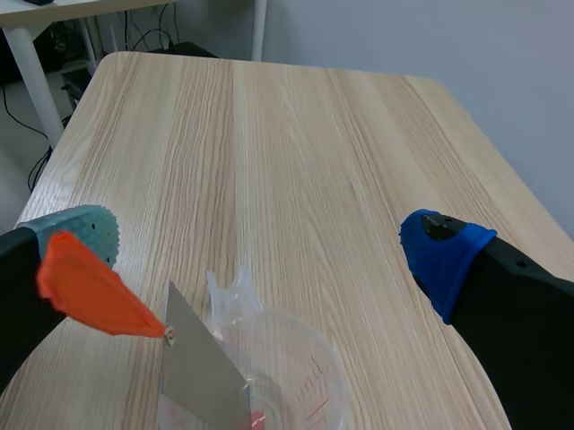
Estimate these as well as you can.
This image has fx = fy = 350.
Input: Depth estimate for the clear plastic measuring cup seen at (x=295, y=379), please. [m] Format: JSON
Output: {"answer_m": 0.261}
